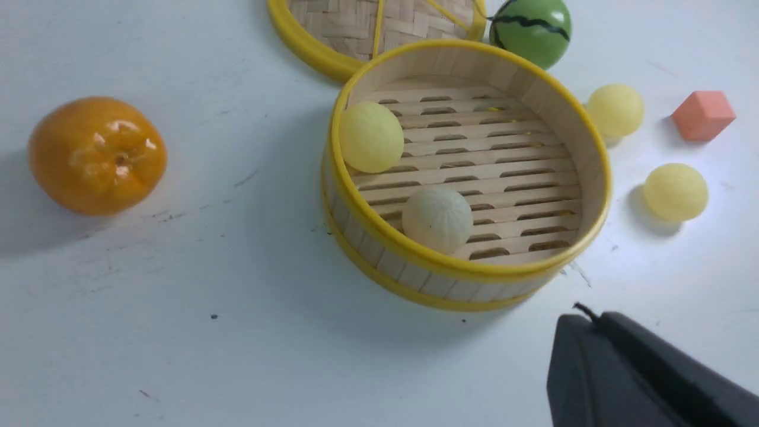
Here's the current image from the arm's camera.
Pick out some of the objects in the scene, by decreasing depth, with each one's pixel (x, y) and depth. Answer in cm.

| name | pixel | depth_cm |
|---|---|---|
| orange block | [703, 115] | 52.3 |
| pale yellow round food | [617, 110] | 49.8 |
| woven bamboo steamer lid | [335, 38] | 49.3 |
| green watermelon | [538, 31] | 48.4 |
| bamboo steamer basket | [482, 121] | 47.2 |
| pale yellow round food | [677, 193] | 46.6 |
| pale yellow round food | [372, 139] | 39.4 |
| white round dumpling | [439, 219] | 37.0 |
| orange pumpkin | [99, 156] | 33.7 |

